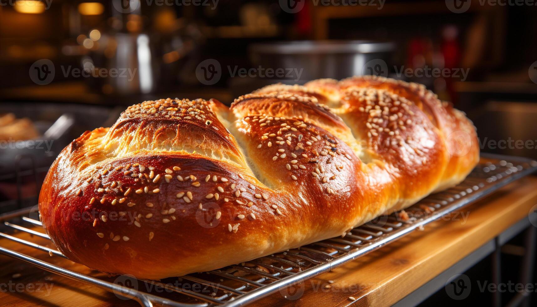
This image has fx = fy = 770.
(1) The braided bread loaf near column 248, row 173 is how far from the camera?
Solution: 0.508 metres
